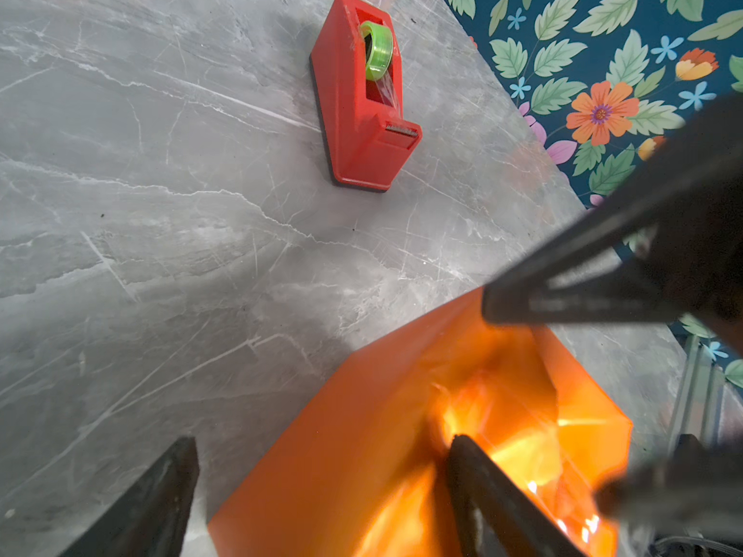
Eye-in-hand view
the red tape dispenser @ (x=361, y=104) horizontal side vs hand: right
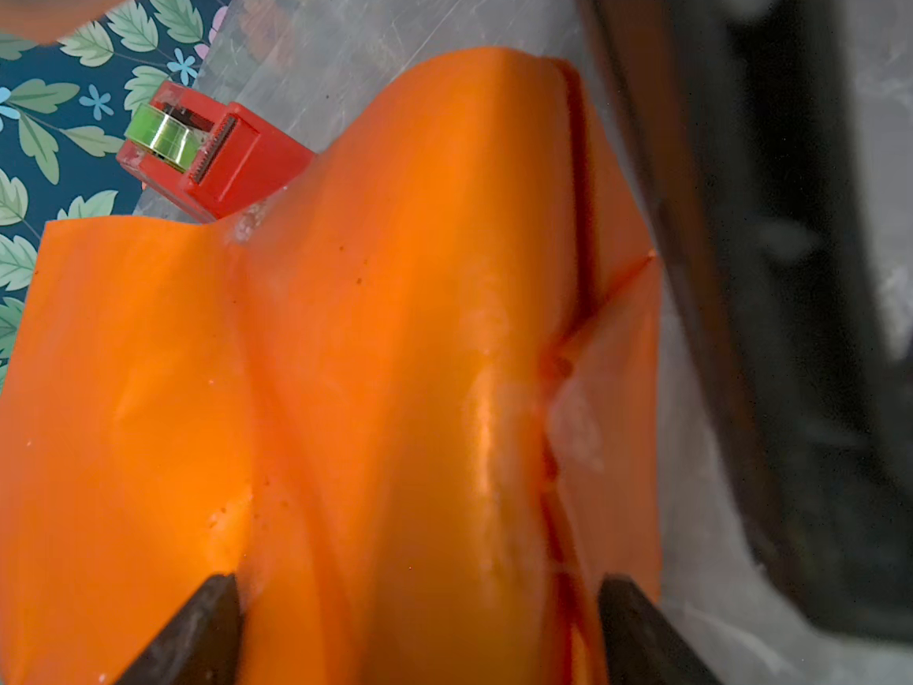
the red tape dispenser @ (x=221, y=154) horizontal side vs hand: left
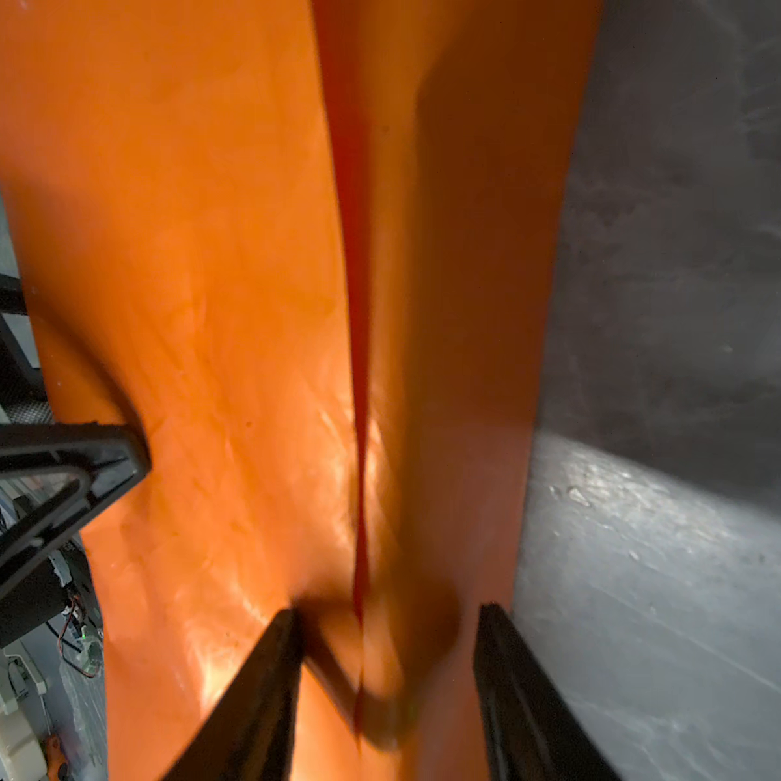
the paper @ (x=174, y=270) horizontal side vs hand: left
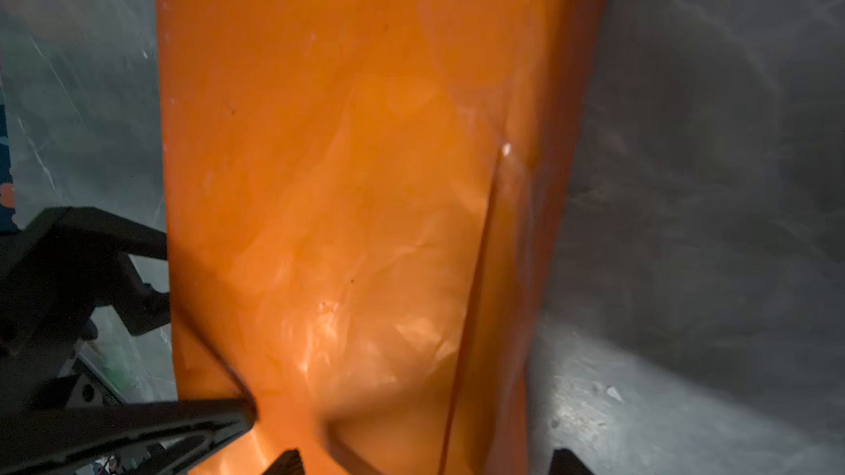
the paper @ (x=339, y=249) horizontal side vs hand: left
